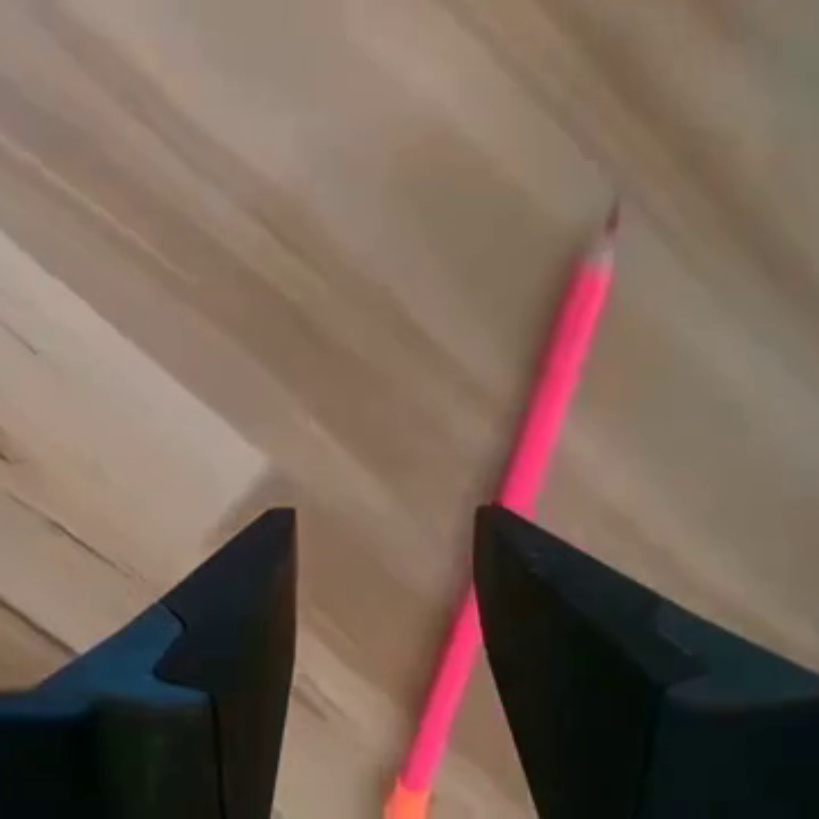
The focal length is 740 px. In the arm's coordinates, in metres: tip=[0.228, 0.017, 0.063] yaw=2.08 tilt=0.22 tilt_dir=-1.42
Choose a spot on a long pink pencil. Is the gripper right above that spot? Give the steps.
Long pink pencil: pixel (574, 328)
Going straight down, the gripper lands at: (432, 404)
Offset right in the picture ≈ 0.032 m
Offset up in the picture ≈ 0.020 m
Picture right, in the arm's axes = (cos(yaw), sin(yaw)) = (cos(2.08), sin(2.08)) = (-0.487, 0.873)
Picture up, in the arm's axes = (-sin(yaw), cos(yaw)) = (-0.873, -0.487)
Move = offset right × picture right + offset up × picture up = 0.032 × (-0.487, 0.873) + 0.020 × (-0.873, -0.487) = (-0.033, 0.018) m
Target = tip + move = (0.228, 0.017) + (-0.033, 0.018) = (0.195, 0.035) m
Distance to move = √((-0.033)² + 0.018²) = 0.038 m
Lined up (within 0.02 m)? 0.038 ≥ 0.02, so no
